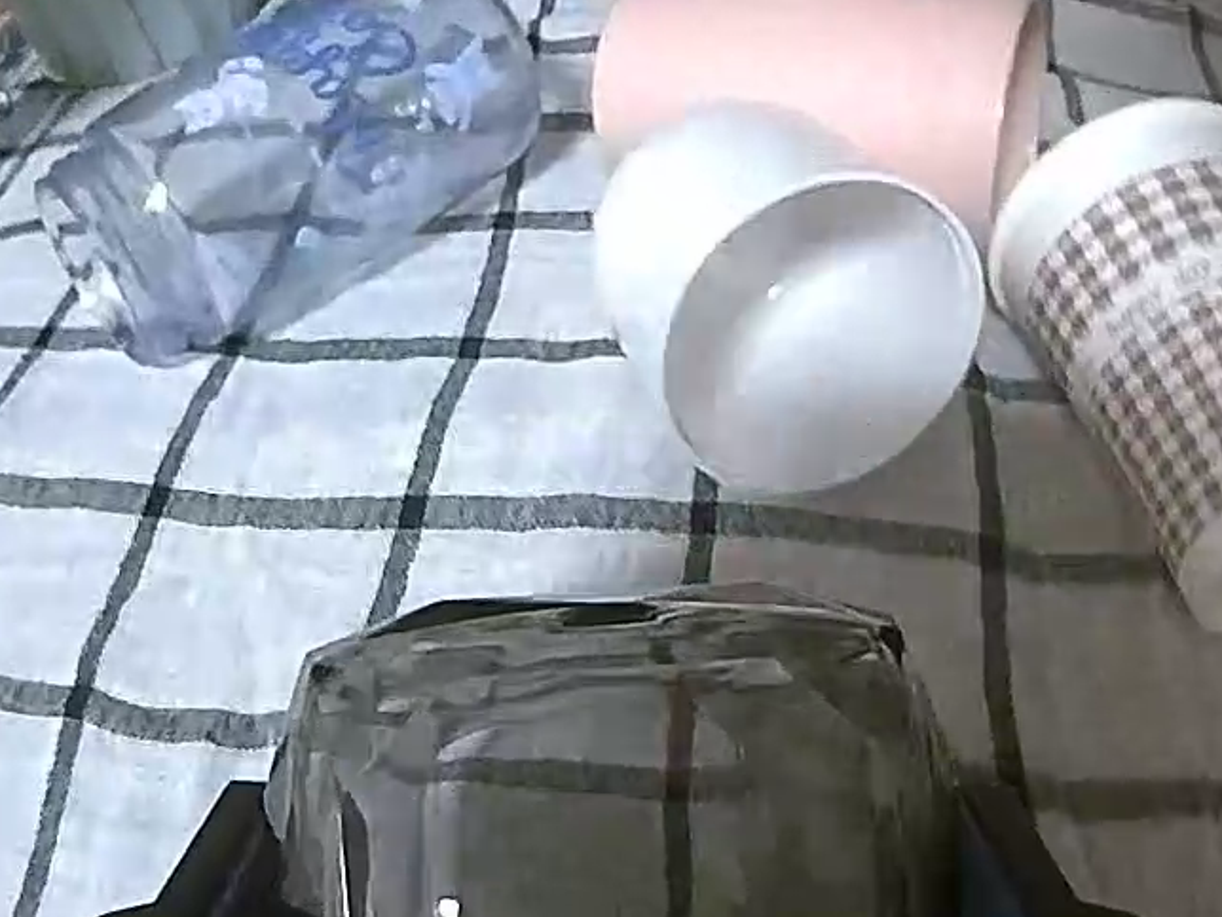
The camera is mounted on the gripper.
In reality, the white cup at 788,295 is 63 mm wide.
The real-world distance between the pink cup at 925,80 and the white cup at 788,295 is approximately 73 mm.
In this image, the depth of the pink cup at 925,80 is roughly 238 mm.
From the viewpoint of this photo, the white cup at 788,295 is 207 mm away.
